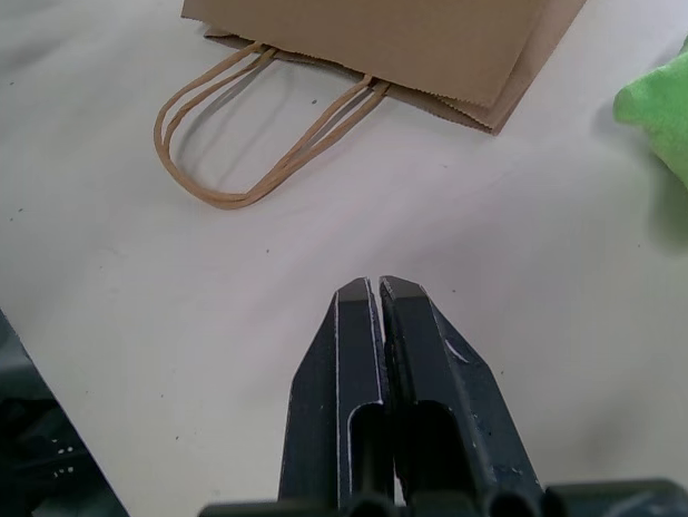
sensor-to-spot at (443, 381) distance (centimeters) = 7
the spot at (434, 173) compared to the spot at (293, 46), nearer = spot at (434, 173)
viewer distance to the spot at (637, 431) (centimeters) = 13
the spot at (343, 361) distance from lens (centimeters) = 7
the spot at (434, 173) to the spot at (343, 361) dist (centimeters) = 14
